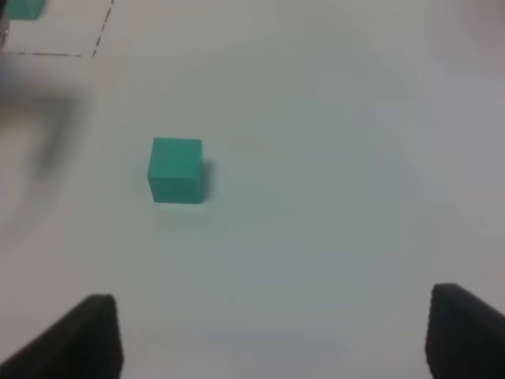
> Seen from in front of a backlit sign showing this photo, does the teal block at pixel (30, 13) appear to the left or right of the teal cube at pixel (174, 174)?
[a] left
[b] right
a
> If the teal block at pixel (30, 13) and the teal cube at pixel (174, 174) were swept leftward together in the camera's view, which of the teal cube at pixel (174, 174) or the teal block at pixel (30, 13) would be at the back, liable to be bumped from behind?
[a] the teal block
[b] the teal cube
b
